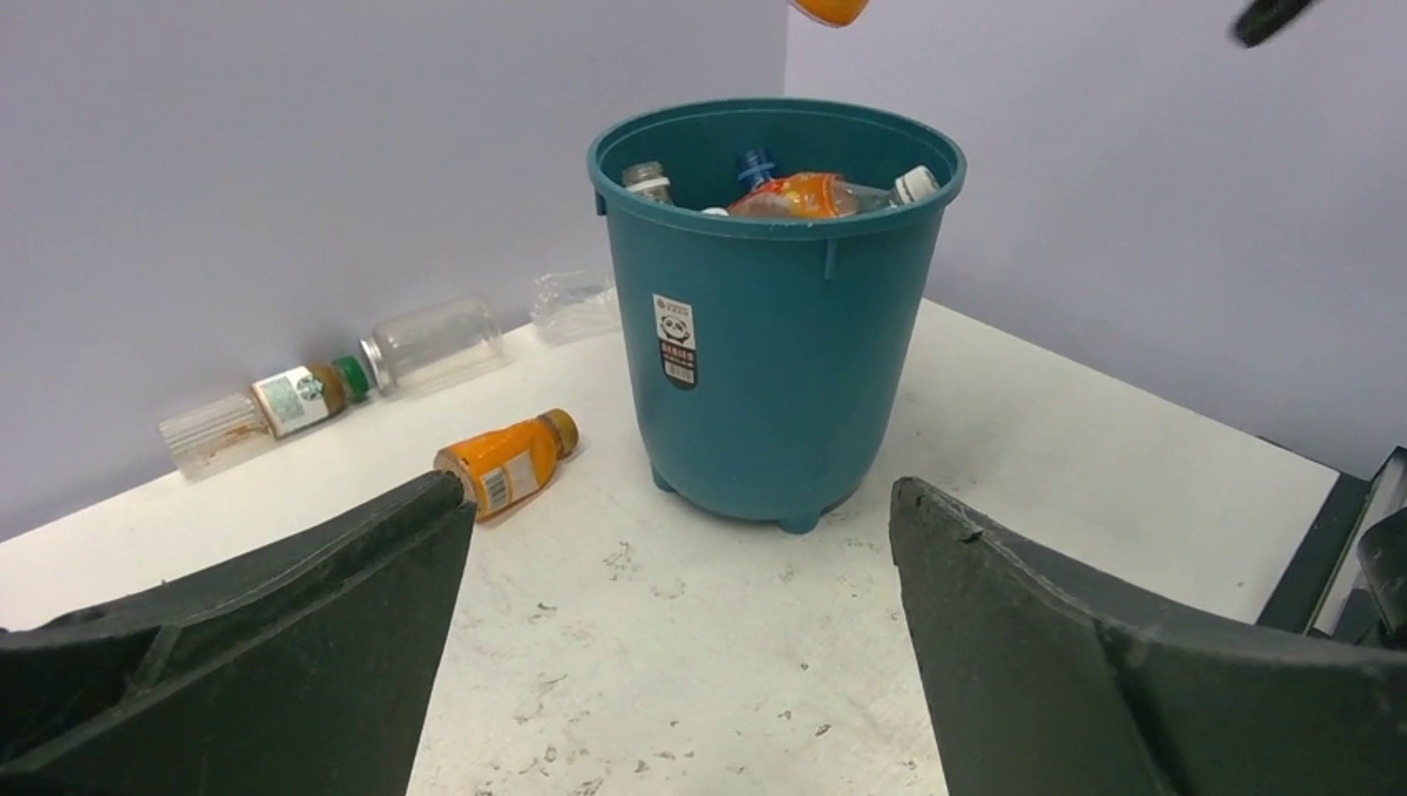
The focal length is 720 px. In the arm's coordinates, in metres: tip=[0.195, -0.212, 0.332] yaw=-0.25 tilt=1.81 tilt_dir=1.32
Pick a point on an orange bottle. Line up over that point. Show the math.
Orange bottle: at (505, 460)
Going straight down, the gripper lands: below the picture
Offset right in the picture ≈ -0.150 m
Offset up in the picture ≈ 0.321 m
Picture right, in the arm's axes = (cos(yaw), sin(yaw)) = (cos(-0.25), sin(-0.25)) = (0.969, -0.247)
Picture up, in the arm's axes = (-sin(yaw), cos(yaw)) = (0.247, 0.969)
Move = offset right * picture right + offset up * picture up = -0.150 * (0.969, -0.247) + 0.321 * (0.247, 0.969) = (-0.066, 0.348) m
Target = tip + move = (0.195, -0.212) + (-0.066, 0.348) = (0.129, 0.136) m
Length of the move = sqrt((-0.066)^2 + 0.348^2) = 0.354 m
Lined up to begin with (within 0.02 m)? 0.354 >= 0.02, so no
